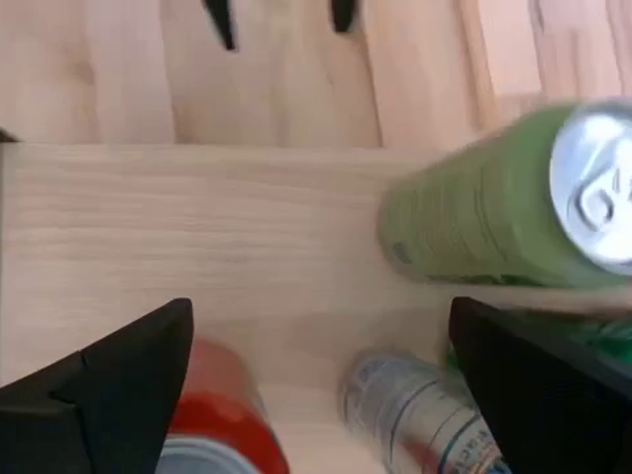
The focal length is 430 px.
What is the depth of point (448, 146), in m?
0.303
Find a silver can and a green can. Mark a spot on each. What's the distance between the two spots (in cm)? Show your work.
Silver can: pixel (624, 162), depth ≈ 13.3 cm
Green can: pixel (557, 206), depth ≈ 12.9 cm
Gap in the image plane ≈ 2.8 cm
Depth gap = 13.3 - 12.9 = 0.4 cm
Distance = √(gap in the image plane² + depth gap²) = √(2.8² + 0.4²) = 2.8 cm
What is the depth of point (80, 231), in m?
0.224
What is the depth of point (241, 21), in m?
0.285
